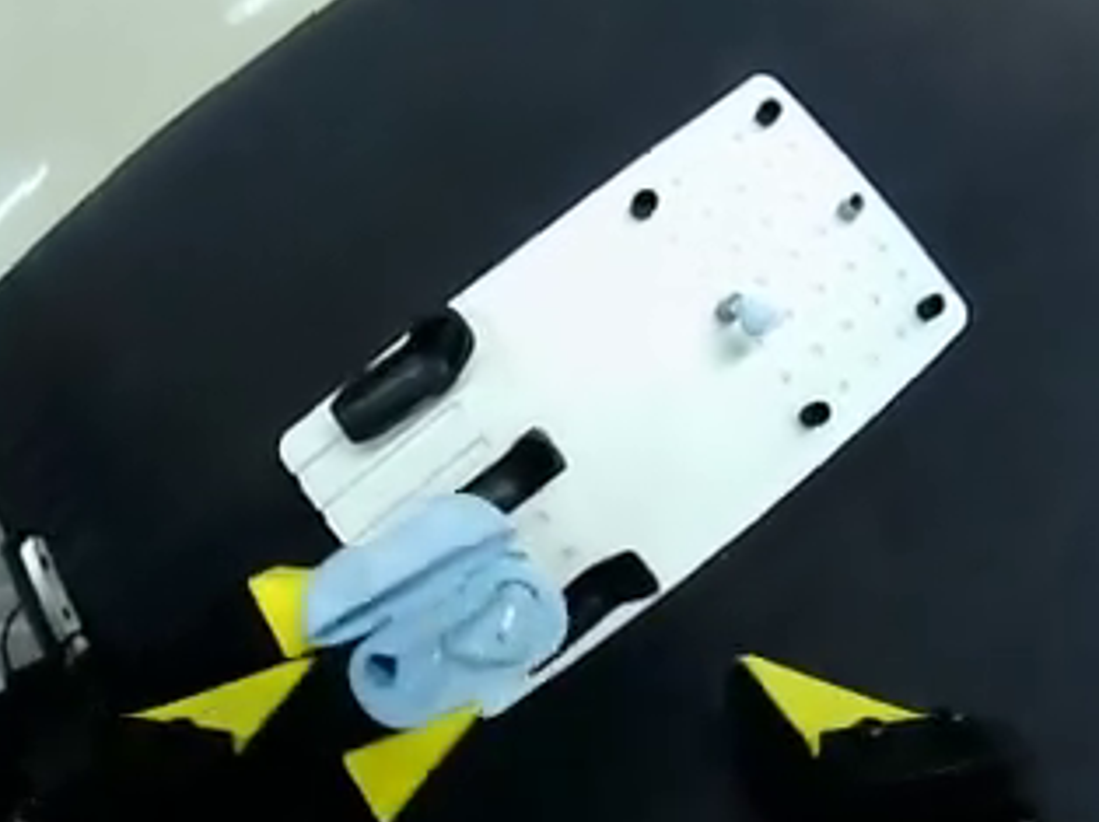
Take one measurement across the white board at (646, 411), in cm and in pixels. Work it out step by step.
Real span ≈ 15.7 cm
Edge pixels: (520, 251), (741, 531)
Apparent span = √((741 − 520)² + (531 − 251)²) = 357 px
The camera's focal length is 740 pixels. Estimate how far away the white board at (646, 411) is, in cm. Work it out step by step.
Distance from the camera = focal length × real span ÷ apparent span = 740 × 15.7 ÷ 357 = 32.5 cm
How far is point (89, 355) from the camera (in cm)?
33.2
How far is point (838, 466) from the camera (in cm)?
31.5
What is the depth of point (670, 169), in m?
0.33
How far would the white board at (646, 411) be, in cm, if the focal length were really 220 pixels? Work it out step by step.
Distance from the camera = focal length × real span ÷ apparent span = 220 × 15.7 ÷ 357 = 9.7 cm
